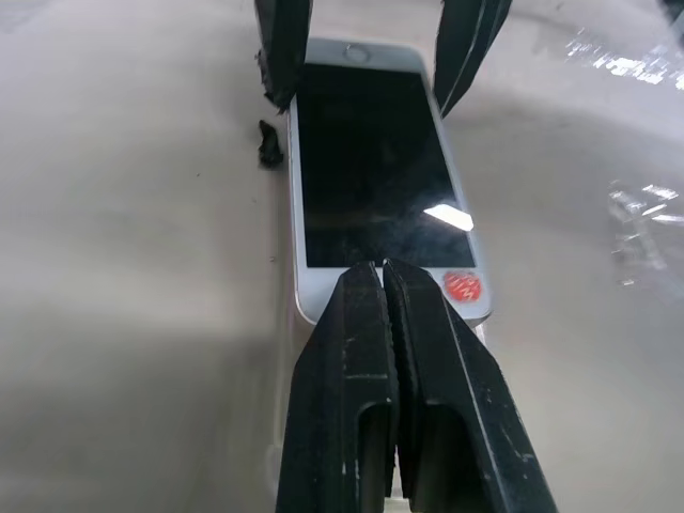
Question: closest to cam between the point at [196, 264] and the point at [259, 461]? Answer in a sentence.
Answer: Comparing the point at [196, 264] and the point at [259, 461], the smaller distance from the camera belongs to the point at [259, 461].

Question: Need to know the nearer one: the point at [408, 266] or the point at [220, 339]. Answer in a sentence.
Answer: From the camera's viewpoint, the closer of the point at [408, 266] and the point at [220, 339] is the point at [408, 266].

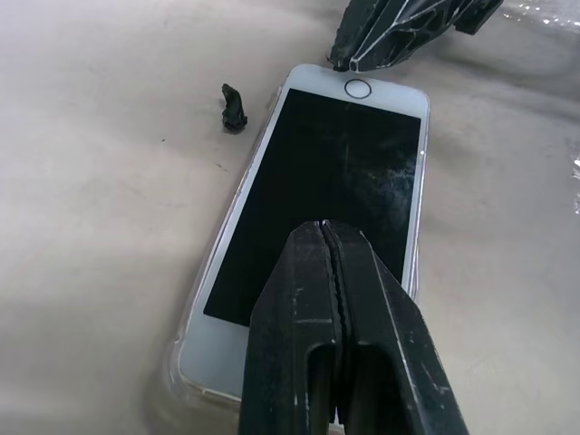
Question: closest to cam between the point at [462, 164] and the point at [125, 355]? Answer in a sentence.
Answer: Comparing the point at [462, 164] and the point at [125, 355], the smaller distance from the camera belongs to the point at [125, 355].

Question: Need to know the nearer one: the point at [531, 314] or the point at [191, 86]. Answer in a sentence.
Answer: From the camera's viewpoint, the closer of the point at [531, 314] and the point at [191, 86] is the point at [531, 314].

